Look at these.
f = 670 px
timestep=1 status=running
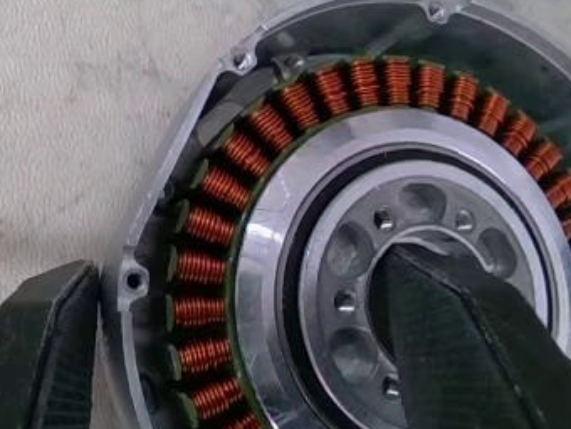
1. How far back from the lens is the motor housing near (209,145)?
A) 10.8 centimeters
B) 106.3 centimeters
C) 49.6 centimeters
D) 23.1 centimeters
A) 10.8 centimeters
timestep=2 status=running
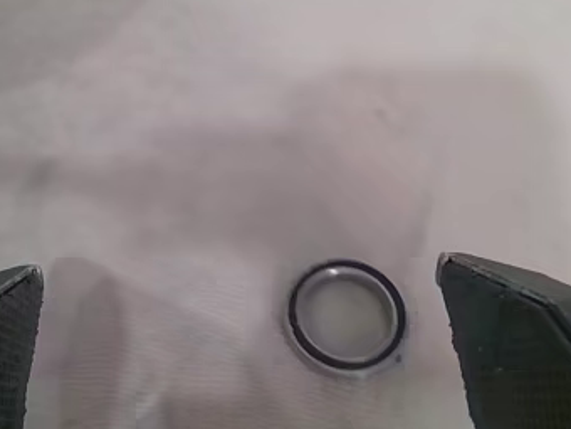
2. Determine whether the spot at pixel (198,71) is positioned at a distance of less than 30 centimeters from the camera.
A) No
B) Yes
B) Yes
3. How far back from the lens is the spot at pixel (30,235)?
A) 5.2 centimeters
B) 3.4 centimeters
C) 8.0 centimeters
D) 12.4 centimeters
D) 12.4 centimeters
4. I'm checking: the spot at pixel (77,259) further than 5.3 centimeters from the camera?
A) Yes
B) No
A) Yes
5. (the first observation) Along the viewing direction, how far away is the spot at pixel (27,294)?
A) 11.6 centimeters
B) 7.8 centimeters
B) 7.8 centimeters
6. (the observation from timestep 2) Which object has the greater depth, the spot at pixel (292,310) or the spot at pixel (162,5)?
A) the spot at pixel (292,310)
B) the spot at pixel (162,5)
B) the spot at pixel (162,5)
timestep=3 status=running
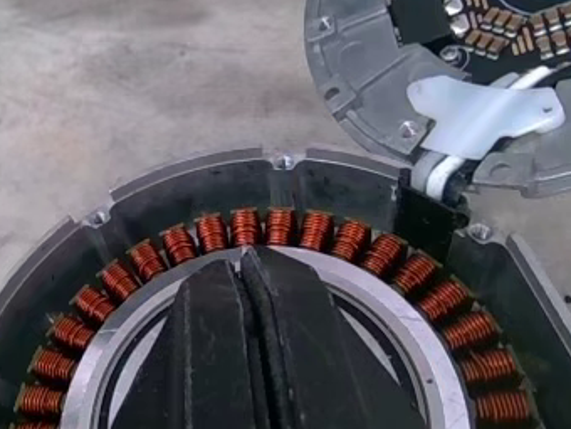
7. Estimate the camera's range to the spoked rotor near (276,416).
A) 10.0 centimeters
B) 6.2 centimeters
B) 6.2 centimeters
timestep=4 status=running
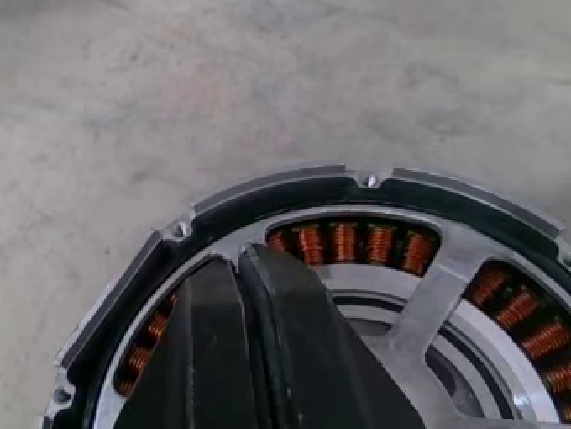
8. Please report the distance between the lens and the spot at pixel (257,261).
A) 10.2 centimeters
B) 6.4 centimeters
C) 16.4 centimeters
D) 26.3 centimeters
A) 10.2 centimeters
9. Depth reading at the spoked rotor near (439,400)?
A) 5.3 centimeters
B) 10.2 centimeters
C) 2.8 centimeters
B) 10.2 centimeters
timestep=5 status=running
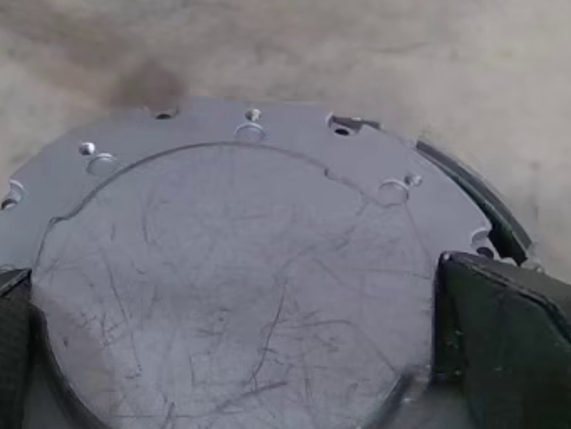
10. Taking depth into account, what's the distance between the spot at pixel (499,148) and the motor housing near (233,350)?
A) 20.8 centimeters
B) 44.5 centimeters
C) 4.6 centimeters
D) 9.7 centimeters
D) 9.7 centimeters
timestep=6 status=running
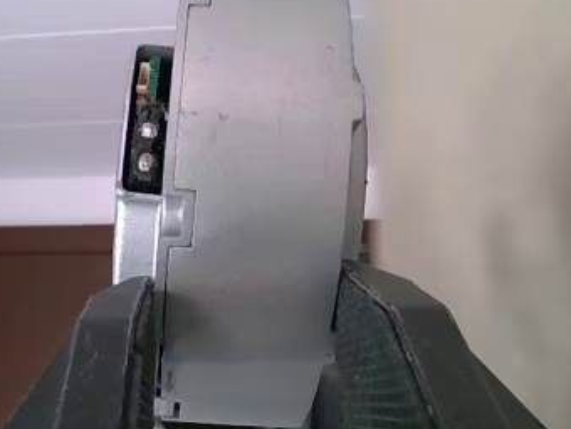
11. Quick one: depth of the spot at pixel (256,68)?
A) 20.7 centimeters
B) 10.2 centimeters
B) 10.2 centimeters
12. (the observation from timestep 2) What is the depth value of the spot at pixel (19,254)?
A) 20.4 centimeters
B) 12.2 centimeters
B) 12.2 centimeters
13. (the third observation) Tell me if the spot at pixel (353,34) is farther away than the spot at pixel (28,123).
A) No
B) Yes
A) No
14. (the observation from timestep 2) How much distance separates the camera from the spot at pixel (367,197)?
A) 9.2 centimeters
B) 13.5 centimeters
B) 13.5 centimeters
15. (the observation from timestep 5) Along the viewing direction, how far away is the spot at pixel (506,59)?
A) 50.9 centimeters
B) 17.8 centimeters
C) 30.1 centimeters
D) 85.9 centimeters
B) 17.8 centimeters
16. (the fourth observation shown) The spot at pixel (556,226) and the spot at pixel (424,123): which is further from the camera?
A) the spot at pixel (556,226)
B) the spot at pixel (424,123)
B) the spot at pixel (424,123)
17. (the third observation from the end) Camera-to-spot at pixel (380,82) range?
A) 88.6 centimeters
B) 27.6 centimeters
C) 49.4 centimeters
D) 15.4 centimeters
D) 15.4 centimeters
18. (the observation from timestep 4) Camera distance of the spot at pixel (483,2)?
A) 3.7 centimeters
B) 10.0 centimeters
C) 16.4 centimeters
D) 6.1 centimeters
C) 16.4 centimeters
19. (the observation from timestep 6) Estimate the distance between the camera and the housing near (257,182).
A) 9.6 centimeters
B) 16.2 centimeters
A) 9.6 centimeters
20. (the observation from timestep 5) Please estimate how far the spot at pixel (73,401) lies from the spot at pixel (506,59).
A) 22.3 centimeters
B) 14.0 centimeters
B) 14.0 centimeters
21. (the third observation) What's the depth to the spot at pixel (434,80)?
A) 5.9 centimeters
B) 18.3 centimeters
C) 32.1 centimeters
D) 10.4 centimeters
D) 10.4 centimeters
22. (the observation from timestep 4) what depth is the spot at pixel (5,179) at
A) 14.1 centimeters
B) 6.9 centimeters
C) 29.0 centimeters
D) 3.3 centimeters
A) 14.1 centimeters
